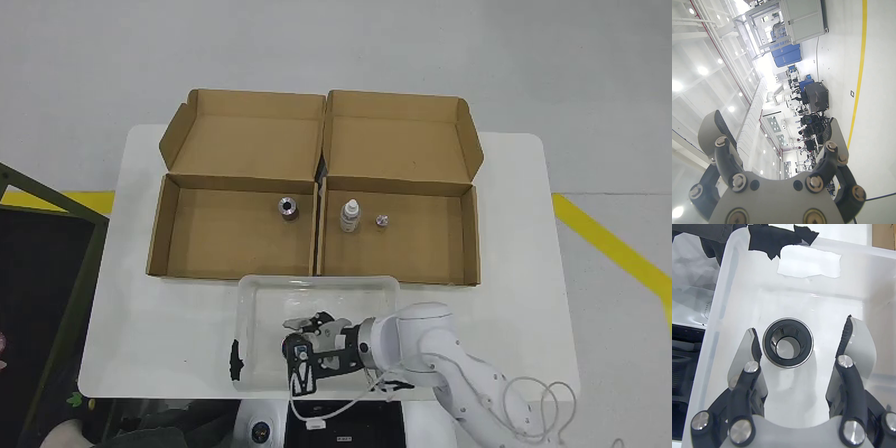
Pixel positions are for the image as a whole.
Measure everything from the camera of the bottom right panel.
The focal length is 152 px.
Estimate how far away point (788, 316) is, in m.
0.231
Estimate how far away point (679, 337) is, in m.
0.511
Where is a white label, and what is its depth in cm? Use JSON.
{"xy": [809, 264], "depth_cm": 18.0}
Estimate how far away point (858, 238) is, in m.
0.276
